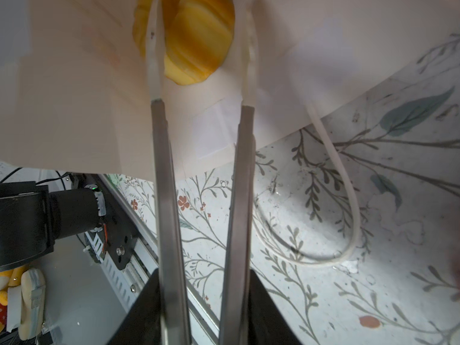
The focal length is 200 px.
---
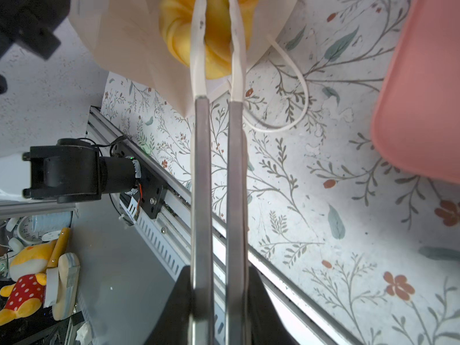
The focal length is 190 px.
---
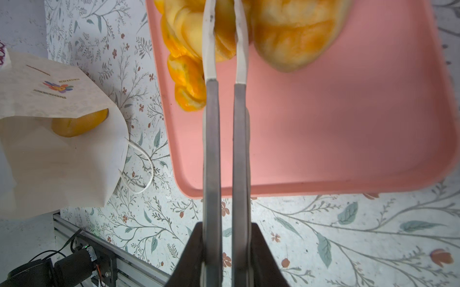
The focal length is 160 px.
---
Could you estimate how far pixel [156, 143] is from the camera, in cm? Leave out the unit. 27.1
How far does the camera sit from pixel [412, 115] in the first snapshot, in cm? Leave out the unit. 12.4
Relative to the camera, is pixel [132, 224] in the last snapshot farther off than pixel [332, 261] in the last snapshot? Yes
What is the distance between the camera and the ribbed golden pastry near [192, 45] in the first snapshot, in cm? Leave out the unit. 14.0
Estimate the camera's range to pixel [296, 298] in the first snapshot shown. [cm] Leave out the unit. 16.3
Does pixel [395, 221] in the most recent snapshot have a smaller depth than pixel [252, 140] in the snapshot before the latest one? Yes
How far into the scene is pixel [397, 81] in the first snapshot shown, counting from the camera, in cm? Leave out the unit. 12.6
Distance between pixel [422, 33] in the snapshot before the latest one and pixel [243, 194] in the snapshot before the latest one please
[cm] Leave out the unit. 18.9
